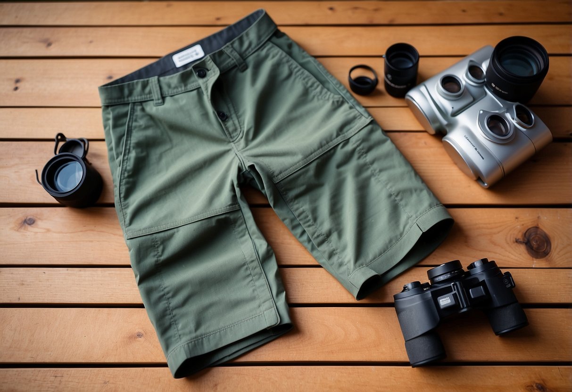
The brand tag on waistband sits 85.7 cm from the camera.
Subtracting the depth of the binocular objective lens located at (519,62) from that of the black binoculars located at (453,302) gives -11.7 cm.
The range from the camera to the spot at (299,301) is 80.4 cm.
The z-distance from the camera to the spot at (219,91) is 83.6 cm.
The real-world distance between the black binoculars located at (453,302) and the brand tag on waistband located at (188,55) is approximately 48.6 cm.
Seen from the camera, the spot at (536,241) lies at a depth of 82.7 cm.
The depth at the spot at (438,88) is 84.4 cm.
